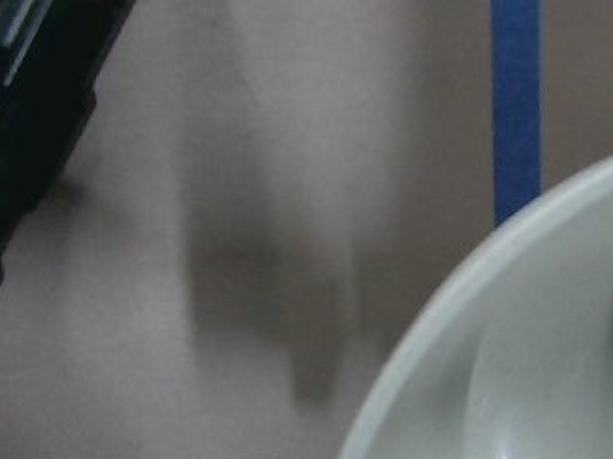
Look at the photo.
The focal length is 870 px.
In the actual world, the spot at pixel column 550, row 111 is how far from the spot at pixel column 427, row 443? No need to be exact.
7 centimetres
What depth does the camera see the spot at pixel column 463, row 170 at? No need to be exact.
Somewhere near 18 centimetres.
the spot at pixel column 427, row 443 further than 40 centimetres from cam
no
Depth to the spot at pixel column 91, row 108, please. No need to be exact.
18 centimetres, roughly.
